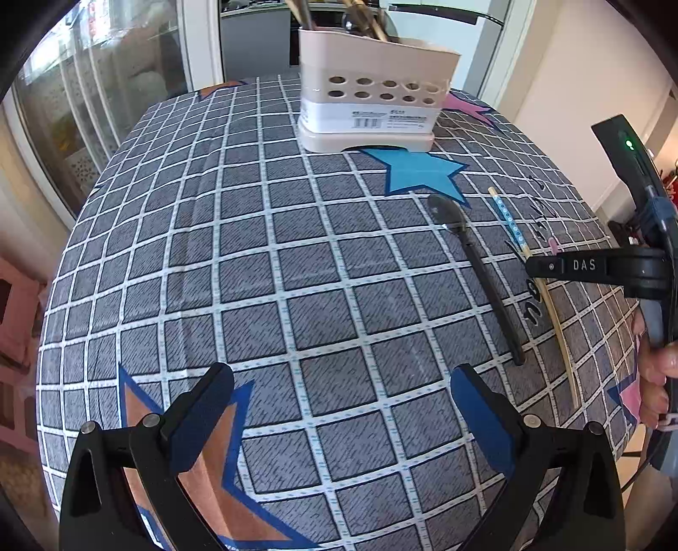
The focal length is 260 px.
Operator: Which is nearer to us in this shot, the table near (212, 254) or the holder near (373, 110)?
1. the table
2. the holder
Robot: 1
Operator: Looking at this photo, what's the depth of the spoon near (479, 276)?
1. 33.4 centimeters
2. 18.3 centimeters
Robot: 2
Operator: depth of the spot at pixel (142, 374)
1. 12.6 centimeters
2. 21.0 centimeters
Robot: 1
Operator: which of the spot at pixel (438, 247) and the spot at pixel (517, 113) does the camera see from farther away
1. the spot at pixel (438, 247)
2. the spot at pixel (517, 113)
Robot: 2
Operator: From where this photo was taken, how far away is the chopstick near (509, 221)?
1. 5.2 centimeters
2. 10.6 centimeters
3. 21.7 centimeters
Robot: 3
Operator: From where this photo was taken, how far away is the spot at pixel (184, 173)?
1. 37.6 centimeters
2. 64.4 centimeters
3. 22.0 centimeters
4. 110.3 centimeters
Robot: 3
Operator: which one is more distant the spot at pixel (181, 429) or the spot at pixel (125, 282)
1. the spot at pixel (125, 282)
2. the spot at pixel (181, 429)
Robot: 1
